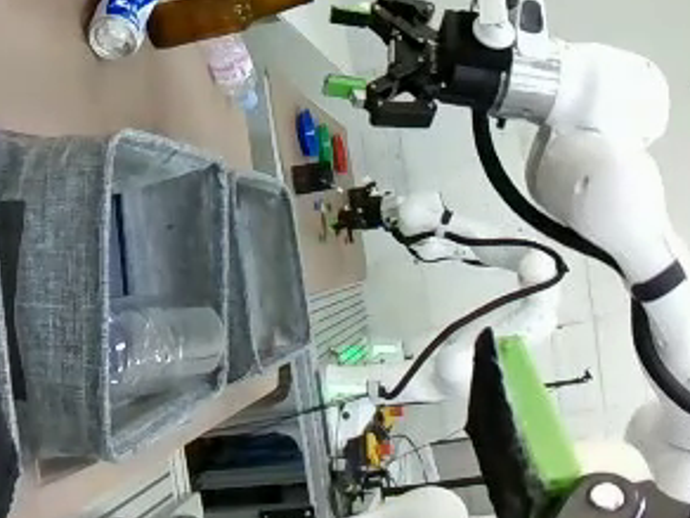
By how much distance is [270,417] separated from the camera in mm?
2139

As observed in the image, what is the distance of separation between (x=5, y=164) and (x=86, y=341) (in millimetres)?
127

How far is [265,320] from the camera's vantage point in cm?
114.7

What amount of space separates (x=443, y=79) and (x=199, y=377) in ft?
1.156

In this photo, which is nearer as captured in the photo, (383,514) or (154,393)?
(154,393)

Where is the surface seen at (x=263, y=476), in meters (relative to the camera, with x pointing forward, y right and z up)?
(2.183, -0.198, -0.568)

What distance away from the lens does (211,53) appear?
1.148 metres

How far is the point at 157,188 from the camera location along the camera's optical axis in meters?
0.774

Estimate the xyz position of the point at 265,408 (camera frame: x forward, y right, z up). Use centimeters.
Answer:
(214.3, -19.2, -37.8)

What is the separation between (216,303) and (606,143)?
1.290 feet

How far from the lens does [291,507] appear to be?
2.164 metres

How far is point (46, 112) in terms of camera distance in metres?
0.670

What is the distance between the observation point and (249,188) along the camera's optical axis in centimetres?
110.4

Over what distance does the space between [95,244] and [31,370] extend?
3.62 inches

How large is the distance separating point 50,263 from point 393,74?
0.400 meters

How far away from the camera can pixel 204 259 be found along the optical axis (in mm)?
787

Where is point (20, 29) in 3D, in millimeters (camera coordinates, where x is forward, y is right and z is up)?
(637, -260, 183)

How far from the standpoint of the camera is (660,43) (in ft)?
11.088
